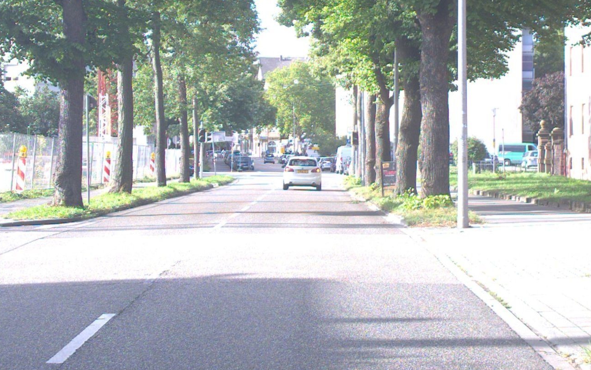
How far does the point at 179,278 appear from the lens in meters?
16.6

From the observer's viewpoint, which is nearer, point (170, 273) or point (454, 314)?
point (454, 314)

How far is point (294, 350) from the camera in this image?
36.7 ft

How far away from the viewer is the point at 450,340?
11700 mm

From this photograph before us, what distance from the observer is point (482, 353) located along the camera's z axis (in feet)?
35.9

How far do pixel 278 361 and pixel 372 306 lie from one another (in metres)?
3.31

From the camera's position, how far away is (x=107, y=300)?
14505 millimetres

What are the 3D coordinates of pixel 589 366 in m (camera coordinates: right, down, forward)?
(1.96, 1.20, 10.46)

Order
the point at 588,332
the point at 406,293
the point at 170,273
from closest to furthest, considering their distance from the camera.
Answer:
the point at 588,332, the point at 406,293, the point at 170,273

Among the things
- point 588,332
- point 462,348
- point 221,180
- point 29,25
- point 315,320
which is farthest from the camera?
point 221,180

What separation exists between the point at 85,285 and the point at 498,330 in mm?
5653

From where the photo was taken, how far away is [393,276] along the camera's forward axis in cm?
1682

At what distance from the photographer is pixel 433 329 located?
1245 centimetres

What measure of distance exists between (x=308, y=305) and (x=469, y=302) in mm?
1442

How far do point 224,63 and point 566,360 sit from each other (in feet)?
209

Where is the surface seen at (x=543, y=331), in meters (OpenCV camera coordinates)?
(1.93, 1.13, 12.26)

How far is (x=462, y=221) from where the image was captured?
92.8 ft

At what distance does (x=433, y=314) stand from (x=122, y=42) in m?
25.2

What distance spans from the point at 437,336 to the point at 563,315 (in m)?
1.80

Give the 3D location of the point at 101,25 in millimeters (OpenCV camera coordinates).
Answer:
(-4609, -3758, 37310)

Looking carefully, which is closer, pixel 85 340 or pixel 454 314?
pixel 85 340

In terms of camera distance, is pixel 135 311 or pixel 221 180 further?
pixel 221 180

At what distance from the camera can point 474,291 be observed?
600 inches
